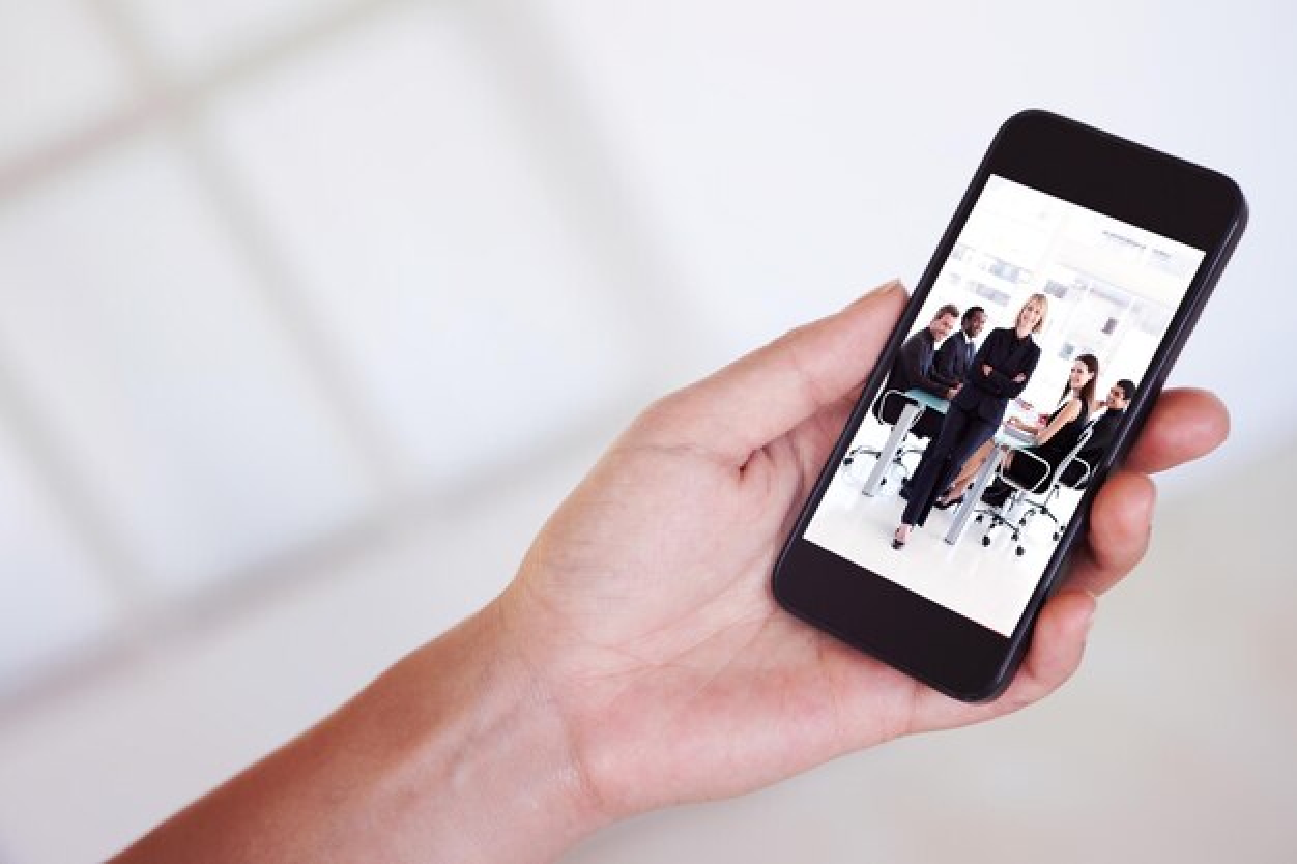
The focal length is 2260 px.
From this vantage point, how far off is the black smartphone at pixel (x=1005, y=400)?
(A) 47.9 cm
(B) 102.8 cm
(A) 47.9 cm
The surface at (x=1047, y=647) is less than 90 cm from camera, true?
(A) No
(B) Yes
(B) Yes
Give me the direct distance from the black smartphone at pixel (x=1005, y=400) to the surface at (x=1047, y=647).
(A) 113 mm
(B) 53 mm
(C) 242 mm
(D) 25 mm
(B) 53 mm
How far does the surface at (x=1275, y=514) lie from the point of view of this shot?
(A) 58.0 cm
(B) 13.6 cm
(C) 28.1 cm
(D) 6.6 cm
(A) 58.0 cm
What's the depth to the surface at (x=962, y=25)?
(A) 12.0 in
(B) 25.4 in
(B) 25.4 in
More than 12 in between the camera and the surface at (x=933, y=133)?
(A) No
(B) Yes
(B) Yes
